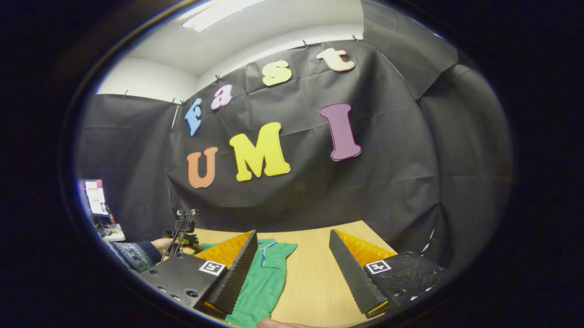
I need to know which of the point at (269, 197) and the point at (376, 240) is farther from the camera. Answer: point at (269, 197)
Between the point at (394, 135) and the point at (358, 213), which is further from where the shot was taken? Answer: point at (358, 213)
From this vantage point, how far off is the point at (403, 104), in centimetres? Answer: 51.9
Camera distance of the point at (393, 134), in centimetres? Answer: 56.4
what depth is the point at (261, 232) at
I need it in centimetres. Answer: 79.0
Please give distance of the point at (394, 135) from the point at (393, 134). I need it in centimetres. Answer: 0.3
